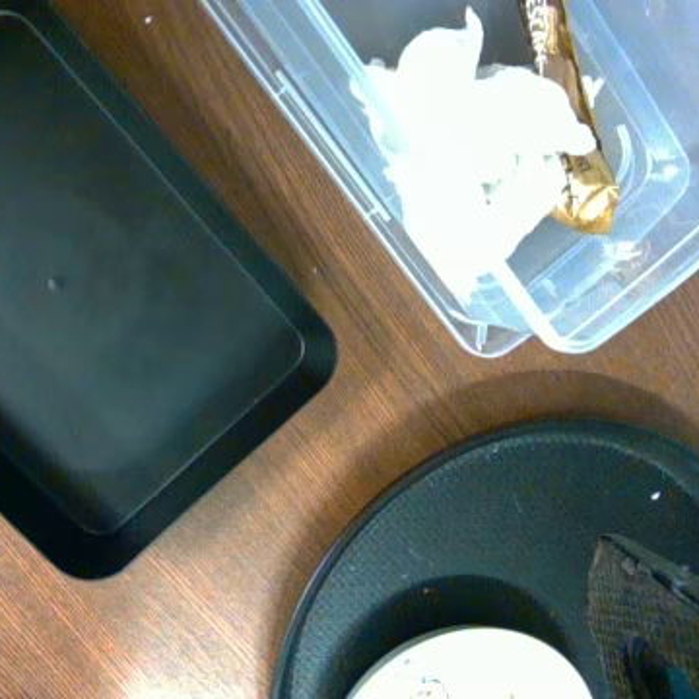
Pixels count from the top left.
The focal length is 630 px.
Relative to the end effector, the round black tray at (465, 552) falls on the right.
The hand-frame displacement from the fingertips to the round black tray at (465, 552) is 11.2 cm to the right, 21.7 cm down and 23.1 cm forward.
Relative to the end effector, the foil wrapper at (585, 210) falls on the right.
